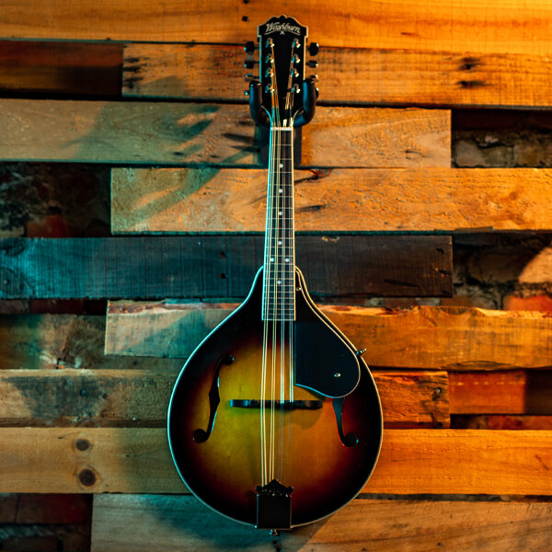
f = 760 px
I'd like the real length of the mandolin string at (286, 267), please. I need it in cm. Leave out the unit.
55.3

real length of the f-hole at (212, 399), in cm? Leave out the unit.
11.5

Which is larger when measured along its greatest length, the mandolin headstock at (282, 74) or the mandolin at (275, 354)?
mandolin

Compute the norm of the vector from the mandolin headstock at (282, 74) to the mandolin at (275, 354). I need it in cm. Leave out the unit.
36.0

